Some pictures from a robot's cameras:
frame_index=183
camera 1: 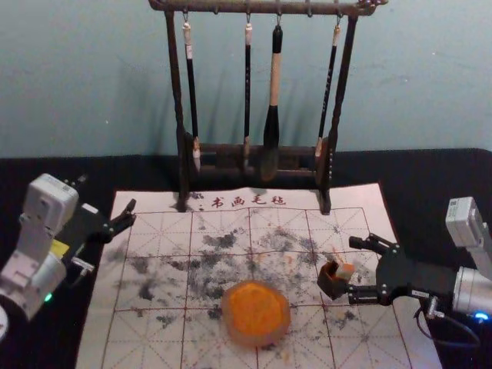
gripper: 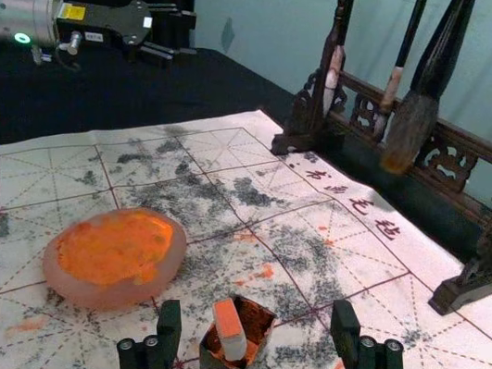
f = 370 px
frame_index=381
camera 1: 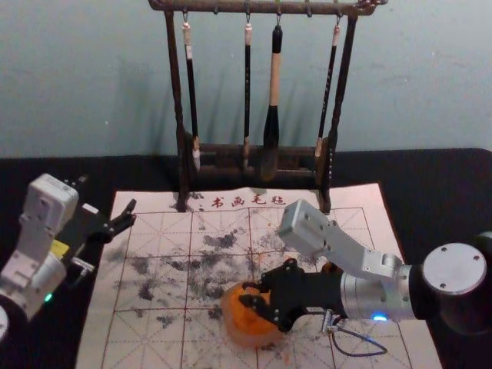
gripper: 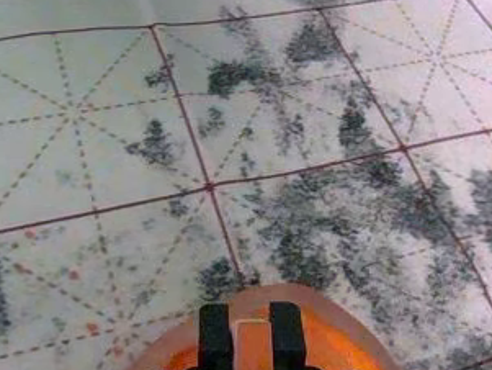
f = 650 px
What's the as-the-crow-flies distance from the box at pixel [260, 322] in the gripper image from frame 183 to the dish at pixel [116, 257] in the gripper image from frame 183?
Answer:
12.0 centimetres.
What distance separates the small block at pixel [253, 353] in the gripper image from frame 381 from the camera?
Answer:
15.1 centimetres.
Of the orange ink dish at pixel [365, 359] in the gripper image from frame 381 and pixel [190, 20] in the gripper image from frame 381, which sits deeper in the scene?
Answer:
Pixel [190, 20] in the gripper image from frame 381.
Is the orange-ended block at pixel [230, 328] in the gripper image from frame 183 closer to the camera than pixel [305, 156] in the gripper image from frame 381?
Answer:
Yes.
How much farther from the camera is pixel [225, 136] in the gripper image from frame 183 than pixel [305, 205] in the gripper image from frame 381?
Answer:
19.8 centimetres.
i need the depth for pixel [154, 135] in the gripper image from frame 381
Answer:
29.0 centimetres.
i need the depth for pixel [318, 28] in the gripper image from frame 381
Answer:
34.9 centimetres.
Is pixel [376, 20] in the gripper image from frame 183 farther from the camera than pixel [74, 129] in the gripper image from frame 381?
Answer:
Yes.
